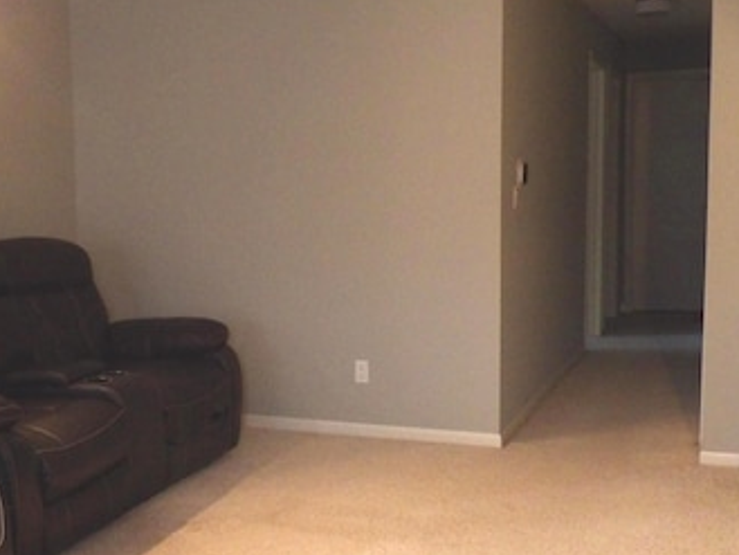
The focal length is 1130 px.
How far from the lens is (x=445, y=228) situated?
16.9ft

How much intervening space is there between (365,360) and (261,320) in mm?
557

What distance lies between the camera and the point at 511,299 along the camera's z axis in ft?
17.6

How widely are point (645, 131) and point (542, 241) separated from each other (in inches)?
137

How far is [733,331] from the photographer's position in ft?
15.7

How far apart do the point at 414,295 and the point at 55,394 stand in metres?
1.78

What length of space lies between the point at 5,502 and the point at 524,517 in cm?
185

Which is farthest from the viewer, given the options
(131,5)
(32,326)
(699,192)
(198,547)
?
(699,192)

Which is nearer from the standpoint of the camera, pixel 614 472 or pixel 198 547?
pixel 198 547

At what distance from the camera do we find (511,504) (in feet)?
14.1

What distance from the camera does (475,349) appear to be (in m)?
5.16

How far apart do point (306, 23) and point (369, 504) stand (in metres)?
2.26

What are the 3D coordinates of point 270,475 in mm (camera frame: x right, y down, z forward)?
(-412, 824, 4694)

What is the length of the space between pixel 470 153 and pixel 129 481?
2096 millimetres

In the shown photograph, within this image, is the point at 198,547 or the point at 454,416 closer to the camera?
the point at 198,547

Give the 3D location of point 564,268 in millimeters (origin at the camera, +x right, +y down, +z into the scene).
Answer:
(1142, -51, 6795)

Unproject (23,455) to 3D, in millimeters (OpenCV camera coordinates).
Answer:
(-1075, 552, 3446)

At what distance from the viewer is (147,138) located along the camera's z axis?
18.4ft

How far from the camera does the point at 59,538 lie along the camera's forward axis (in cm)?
363

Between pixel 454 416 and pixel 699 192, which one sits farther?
pixel 699 192

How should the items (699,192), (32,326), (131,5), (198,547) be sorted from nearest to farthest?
(198,547)
(32,326)
(131,5)
(699,192)

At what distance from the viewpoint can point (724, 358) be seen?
480cm

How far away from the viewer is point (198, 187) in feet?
18.2
